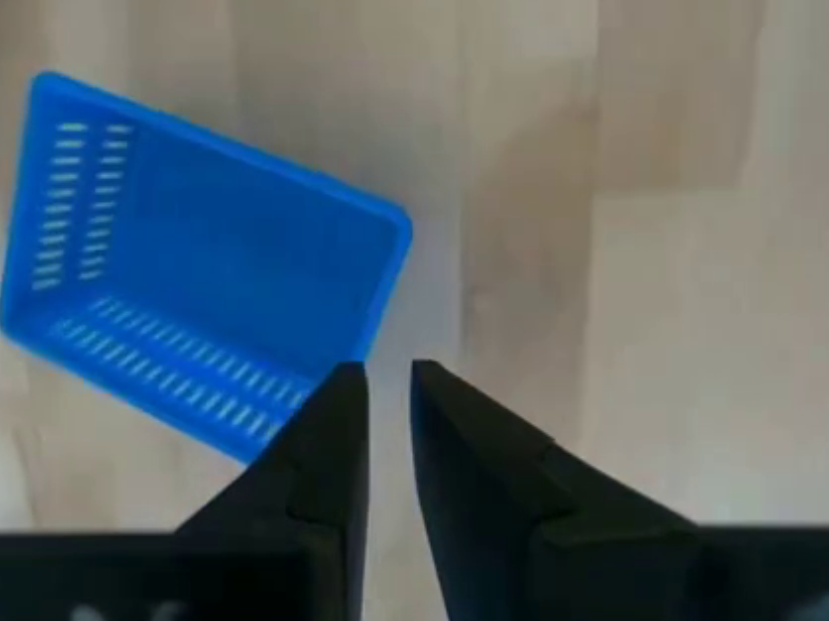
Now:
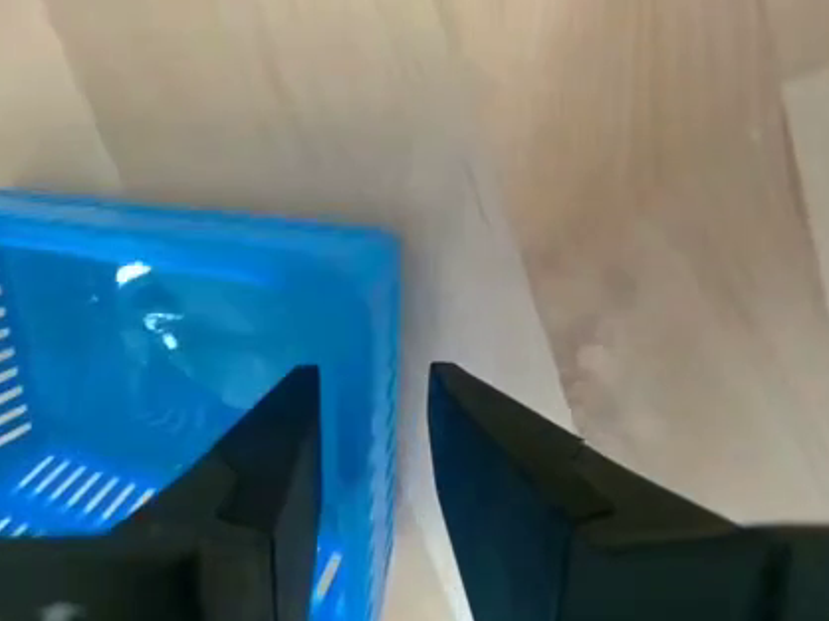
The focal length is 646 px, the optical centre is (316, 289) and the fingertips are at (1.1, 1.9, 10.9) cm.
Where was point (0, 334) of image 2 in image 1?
[111, 203]
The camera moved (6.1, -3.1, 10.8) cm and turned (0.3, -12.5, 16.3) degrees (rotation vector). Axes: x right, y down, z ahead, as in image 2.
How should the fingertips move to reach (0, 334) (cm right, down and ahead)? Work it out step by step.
In image 1: (111, 203)
Lens distortion: small
Without the rotation = (111, 203) rotated by (-0.3, 12.5, -16.3) degrees = (242, 249)
Parallax in x = 242 − 0 = 242 px
Pixels from centre = 242 − 316 = -74 px
Depth = (focal length × move right − pixels from centre × move ahead) ÷ parallax = (646 × 6.1 − (-74) × 10.8) ÷ 242 = (3940.6 − (-799.2)) ÷ 242 = 4739.8 ÷ 242 = 19.6 cm
Right of the camera = (x − centre x) × depth ÷ focal length = (0 − 316) × 19.6 ÷ 646 = -9.6 cm
Down from the camera = (y − centre y) × depth ÷ focal length = (334 − 289) × 19.6 ÷ 646 = 1.4 cm
Offset = (right, down, depth) − fingertips = (-9.6, 1.4, 19.6) − (1.1, 1.9, 10.9) = (-10.7, -0.5, 8.7) cm
Between the fingers? no
